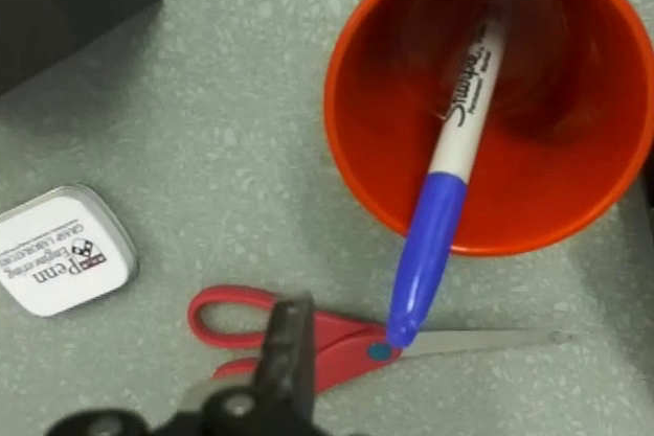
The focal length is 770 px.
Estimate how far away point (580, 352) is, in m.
0.347
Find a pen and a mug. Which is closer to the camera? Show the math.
Pen: at (432, 228), depth ≈ 21.3 cm
Mug: at (572, 118), depth ≈ 25.4 cm
Depths: 21.3 < 25.4
Closer to the camera: pen
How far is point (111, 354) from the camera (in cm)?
37.5
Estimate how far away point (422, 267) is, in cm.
20.9
